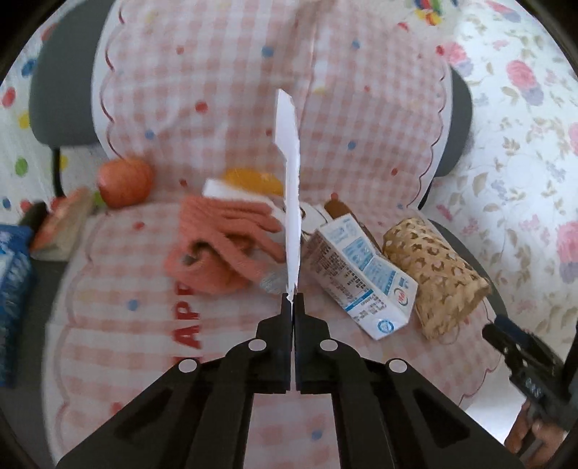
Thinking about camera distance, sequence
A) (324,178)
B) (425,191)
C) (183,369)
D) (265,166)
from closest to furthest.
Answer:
1. (183,369)
2. (265,166)
3. (324,178)
4. (425,191)

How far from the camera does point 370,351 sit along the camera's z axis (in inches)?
6.59

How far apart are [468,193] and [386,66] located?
0.482 m

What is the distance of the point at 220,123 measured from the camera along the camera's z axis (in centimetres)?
22.6

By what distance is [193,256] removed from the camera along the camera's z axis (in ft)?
0.482

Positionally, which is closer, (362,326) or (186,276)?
(186,276)

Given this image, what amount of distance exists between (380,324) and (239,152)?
252 millimetres

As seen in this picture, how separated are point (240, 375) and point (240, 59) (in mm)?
275

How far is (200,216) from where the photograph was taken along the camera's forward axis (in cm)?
16.0

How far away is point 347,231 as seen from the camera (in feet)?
0.625

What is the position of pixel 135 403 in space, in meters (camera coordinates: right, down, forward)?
(-0.046, 0.047, 0.041)

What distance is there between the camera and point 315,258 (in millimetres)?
177

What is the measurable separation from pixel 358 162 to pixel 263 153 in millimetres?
156

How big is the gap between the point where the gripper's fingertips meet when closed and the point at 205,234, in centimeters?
7.3

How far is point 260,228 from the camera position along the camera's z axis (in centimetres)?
17.9

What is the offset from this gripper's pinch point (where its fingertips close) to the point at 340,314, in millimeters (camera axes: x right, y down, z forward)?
(45, 26, 57)

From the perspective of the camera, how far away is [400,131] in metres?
0.302

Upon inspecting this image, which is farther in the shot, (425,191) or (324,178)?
(425,191)

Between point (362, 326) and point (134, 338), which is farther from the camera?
point (362, 326)

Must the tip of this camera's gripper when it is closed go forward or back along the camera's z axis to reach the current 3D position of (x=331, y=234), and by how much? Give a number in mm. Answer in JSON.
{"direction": "forward", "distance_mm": 40}

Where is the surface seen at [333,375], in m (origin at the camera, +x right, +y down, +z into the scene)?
(0.015, 0.044, 0.066)

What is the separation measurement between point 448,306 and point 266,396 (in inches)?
6.51

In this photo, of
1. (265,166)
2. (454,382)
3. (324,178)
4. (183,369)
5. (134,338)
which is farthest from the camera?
(324,178)

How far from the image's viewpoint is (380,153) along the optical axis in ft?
1.075

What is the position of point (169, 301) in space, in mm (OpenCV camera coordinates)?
(-99, 46, 161)

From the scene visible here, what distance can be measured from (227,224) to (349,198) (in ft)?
0.879

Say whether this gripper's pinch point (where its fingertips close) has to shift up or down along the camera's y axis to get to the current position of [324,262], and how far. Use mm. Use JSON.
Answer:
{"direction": "up", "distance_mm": 21}
